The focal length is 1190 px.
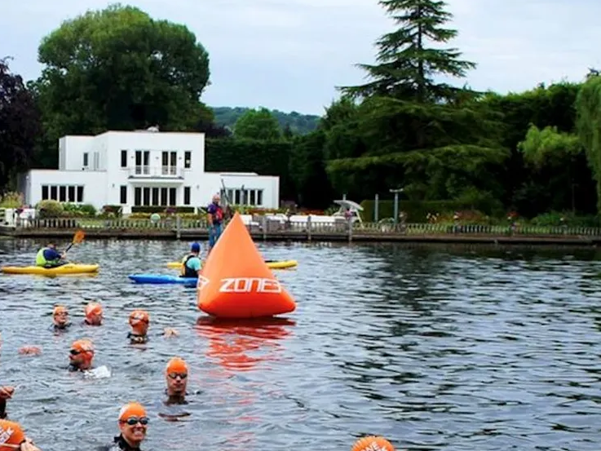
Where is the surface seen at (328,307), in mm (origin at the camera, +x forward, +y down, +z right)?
(32832, 2280, 750)

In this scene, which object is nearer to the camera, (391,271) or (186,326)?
(186,326)

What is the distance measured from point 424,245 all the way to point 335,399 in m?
52.9

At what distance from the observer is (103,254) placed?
56.7 m

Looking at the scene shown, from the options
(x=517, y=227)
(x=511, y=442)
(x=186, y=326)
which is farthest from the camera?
(x=517, y=227)

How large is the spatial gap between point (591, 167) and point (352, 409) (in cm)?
5012

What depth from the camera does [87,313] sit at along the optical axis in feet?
83.7

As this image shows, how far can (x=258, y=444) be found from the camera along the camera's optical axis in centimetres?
1500

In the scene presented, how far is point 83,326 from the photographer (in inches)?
1032

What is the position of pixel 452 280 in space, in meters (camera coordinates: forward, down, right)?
(43.78, 2.05, 5.49)

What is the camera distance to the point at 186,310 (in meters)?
30.9

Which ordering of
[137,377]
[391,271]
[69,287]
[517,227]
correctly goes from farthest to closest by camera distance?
[517,227] > [391,271] > [69,287] > [137,377]

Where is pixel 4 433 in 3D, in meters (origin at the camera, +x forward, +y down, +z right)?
(12.23, 2.18, -3.11)

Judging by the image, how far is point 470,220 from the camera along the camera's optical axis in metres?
76.7

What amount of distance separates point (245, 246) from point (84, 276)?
48.1ft

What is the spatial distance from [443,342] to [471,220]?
170 feet

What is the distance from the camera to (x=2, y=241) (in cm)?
6625

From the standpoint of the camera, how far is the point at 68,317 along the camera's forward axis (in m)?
26.8

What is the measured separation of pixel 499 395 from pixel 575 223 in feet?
177

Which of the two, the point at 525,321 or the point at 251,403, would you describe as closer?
the point at 251,403

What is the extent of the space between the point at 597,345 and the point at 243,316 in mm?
8146

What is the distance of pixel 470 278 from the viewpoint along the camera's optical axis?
148ft

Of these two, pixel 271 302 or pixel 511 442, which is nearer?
pixel 511 442
